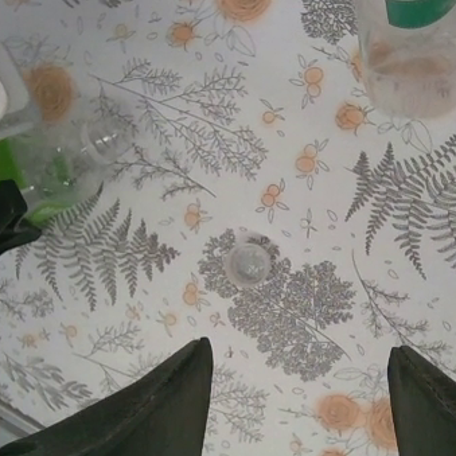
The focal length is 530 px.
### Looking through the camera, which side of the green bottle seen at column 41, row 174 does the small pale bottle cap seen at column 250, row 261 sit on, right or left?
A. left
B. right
B

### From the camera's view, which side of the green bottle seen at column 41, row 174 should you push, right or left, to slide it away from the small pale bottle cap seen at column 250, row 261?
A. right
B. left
A

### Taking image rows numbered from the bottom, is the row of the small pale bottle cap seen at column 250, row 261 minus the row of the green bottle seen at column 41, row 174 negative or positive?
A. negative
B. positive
A

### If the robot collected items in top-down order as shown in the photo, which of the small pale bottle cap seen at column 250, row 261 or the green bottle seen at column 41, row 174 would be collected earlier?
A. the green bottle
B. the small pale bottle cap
A

